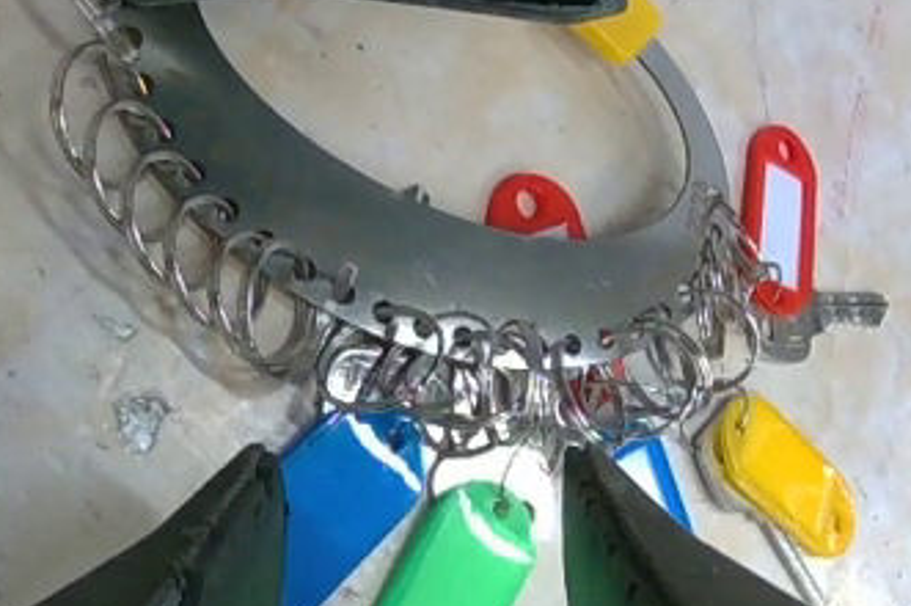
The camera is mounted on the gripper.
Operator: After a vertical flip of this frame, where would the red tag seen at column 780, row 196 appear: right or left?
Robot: right
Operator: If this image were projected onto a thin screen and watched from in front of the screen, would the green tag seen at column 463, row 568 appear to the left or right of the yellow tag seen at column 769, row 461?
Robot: left
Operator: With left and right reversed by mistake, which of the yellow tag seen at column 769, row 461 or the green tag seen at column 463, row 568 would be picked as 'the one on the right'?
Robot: the green tag
